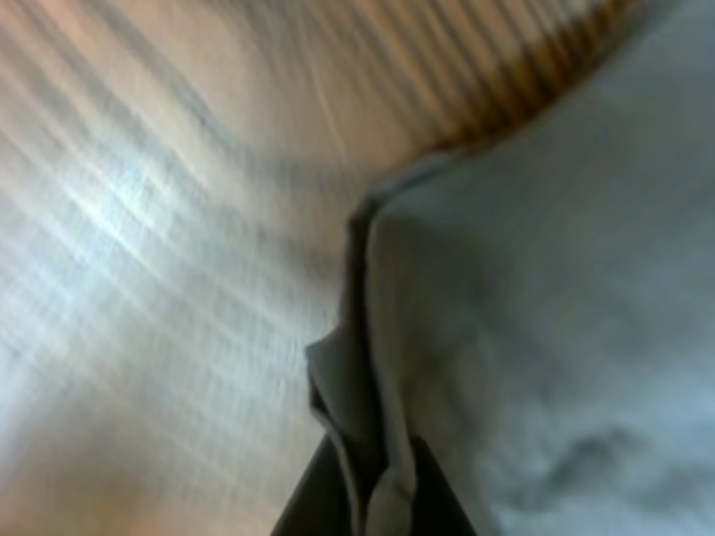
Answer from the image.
1. So how much further back is the spot at 75,437 than the spot at 714,167, then? Reply in plain English.
Roughly 0.035 m.
2. How far from the camera would you say the spot at 492,135 is? Reply in plain English.
I'd say 0.091 m.
3. What's the straight distance from the spot at 75,437 over to the spot at 492,272? Reply in plain English.
Best guess: 0.094 m.
4. What depth does the camera see the spot at 492,272 at? Reply in plain English.
Approximately 0.097 m.
5. In three-dimensional space, how far apart are the spot at 492,135 and the spot at 125,173? Reply in plain English.
Around 0.061 m, point to point.
